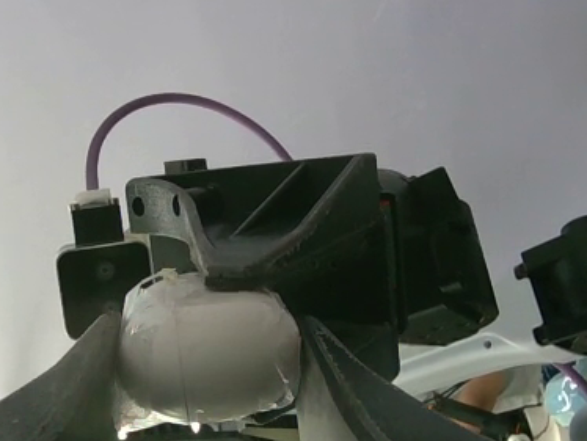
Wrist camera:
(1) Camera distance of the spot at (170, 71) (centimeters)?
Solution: 70.5 centimeters
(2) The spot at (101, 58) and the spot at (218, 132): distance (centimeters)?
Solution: 16.3 centimeters
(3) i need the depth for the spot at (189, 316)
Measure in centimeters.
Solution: 12.5 centimeters
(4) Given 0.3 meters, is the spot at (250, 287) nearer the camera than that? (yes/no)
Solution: Yes
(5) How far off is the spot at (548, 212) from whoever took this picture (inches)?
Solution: 29.4 inches
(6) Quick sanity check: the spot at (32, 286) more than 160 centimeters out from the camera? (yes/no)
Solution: No
